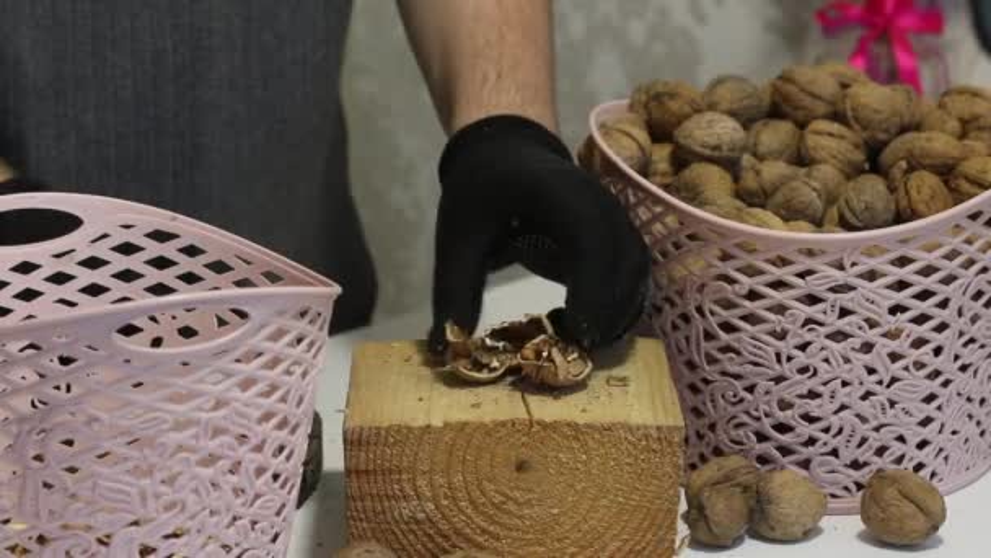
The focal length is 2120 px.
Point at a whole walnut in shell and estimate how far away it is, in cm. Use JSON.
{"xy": [721, 500], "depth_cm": 94.5}
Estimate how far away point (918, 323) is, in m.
0.97
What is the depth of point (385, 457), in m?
0.90
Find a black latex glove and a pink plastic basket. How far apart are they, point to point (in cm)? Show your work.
Black latex glove: pixel (533, 232), depth ≈ 95.7 cm
Pink plastic basket: pixel (825, 340), depth ≈ 95.8 cm
Gap across the image ≈ 14.0 cm
Depth gap = 95.8 - 95.7 = 0.1 cm
Straight-line distance = √(gap across the image² + depth gap²) = √(14.0² + 0.1²) = 14.0 cm
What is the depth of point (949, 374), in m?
0.98
